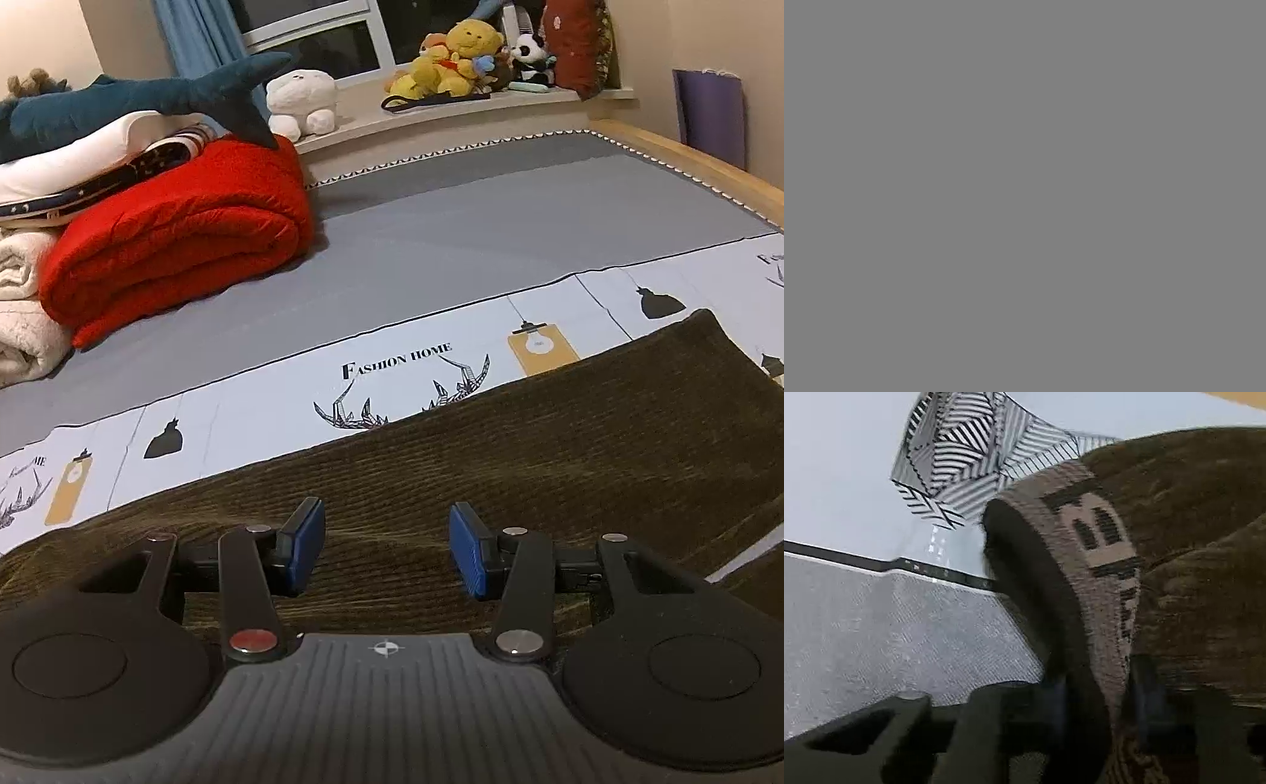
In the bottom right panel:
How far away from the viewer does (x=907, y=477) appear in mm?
212

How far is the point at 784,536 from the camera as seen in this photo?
20.1cm

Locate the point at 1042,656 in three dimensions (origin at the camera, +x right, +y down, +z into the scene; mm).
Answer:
(7, 27, 188)

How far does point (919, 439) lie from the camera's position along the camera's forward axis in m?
0.219

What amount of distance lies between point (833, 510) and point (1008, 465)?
0.086 metres

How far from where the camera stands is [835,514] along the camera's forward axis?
8.07 inches

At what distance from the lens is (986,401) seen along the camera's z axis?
22.7 cm

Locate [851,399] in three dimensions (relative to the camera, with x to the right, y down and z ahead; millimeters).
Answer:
(-96, -96, 226)

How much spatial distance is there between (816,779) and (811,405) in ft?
0.718

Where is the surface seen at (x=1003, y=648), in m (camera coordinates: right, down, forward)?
(-0.009, 0.024, 0.189)

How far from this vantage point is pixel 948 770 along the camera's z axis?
73 millimetres

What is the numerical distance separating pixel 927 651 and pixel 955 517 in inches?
2.37

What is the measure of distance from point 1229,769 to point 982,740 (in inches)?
1.66

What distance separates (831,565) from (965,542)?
6.2cm

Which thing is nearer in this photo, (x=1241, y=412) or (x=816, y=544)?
(x=816, y=544)

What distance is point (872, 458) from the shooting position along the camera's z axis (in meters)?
0.215

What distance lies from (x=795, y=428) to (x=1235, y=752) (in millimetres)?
244

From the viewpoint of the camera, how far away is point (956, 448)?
0.218m

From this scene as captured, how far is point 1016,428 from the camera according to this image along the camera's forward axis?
22.2cm
